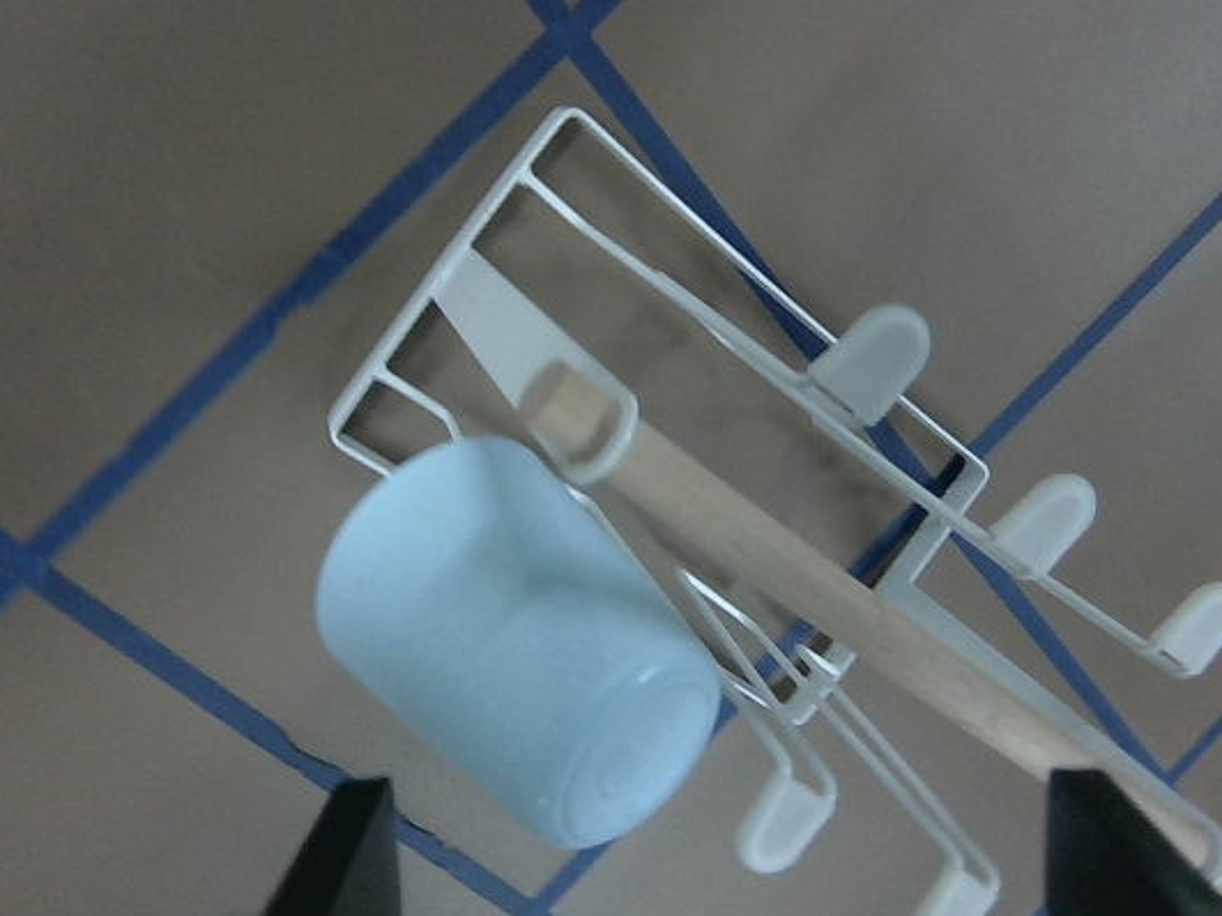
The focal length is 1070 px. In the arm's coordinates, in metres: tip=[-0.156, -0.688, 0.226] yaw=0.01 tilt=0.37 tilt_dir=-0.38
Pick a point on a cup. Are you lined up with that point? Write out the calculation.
Cup: at (484, 606)
Where the gripper would land: (584, 617)
Gap right in the picture ≈ -0.019 m
Gap up in the picture ≈ 0.001 m
Picture right, in the arm's axes = (cos(yaw), sin(yaw)) = (cos(0.01), sin(0.01)) = (1.000, 0.010)
Picture up, in the arm's axes = (-sin(yaw), cos(yaw)) = (-0.010, 1.000)
Move = gap right × picture right + gap up × picture up = -0.019 × (1.000, 0.010) + 0.001 × (-0.010, 1.000) = (-0.019, 0.001) m
New position = tip + move = (-0.156, -0.688) + (-0.019, 0.001) = (-0.175, -0.687) m
Length of the move = √((-0.019)² + 0.001²) = 0.019 m
Lined up (within 0.02 m)? 0.019 < 0.02, so yes
